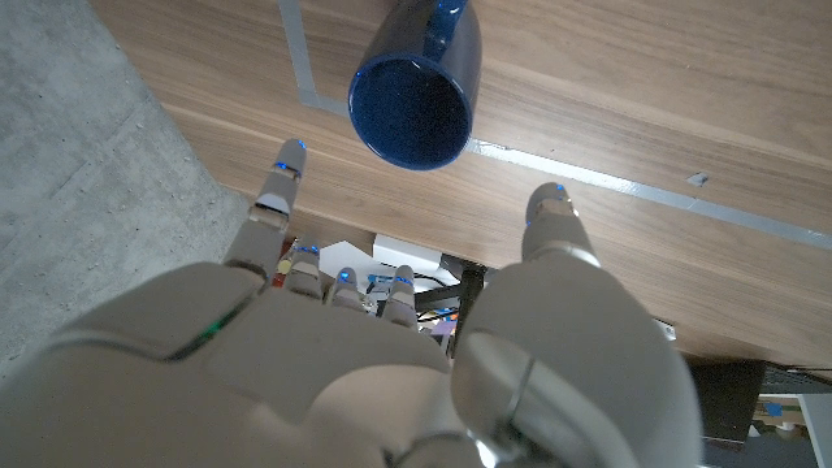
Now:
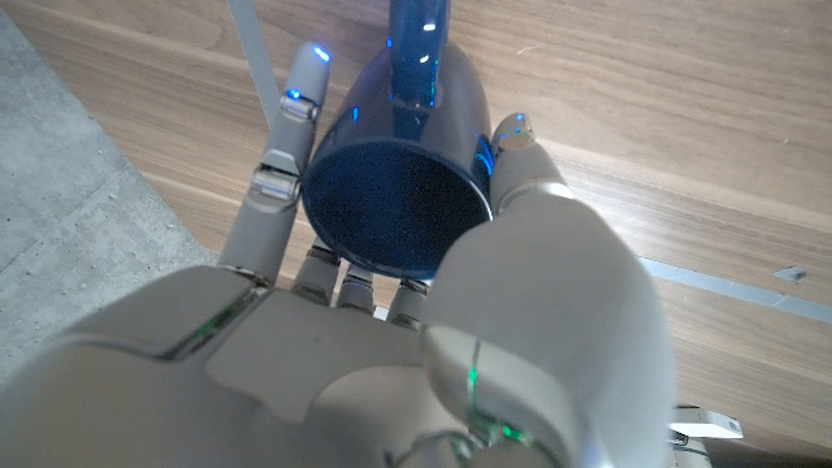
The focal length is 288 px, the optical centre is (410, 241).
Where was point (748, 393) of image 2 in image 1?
[675, 292]
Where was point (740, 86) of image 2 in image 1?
[656, 22]
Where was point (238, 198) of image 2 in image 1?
[255, 128]
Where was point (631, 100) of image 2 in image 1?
[582, 33]
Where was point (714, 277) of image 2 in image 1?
[646, 186]
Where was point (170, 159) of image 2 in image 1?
[193, 89]
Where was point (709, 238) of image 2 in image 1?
[641, 151]
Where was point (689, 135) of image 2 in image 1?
[624, 63]
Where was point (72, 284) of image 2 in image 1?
[115, 204]
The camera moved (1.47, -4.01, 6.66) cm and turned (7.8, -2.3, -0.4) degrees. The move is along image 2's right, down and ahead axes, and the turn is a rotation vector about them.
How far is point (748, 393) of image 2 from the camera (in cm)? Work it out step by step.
In image 1: (675, 292)
Lens distortion: small, but non-square pixels can throw off triangulation
Estimated depth ≈ 37.8 cm
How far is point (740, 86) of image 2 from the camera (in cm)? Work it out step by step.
In image 1: (656, 22)
Lens distortion: small, but non-square pixels can throw off triangulation
Estimated depth ≈ 14.7 cm
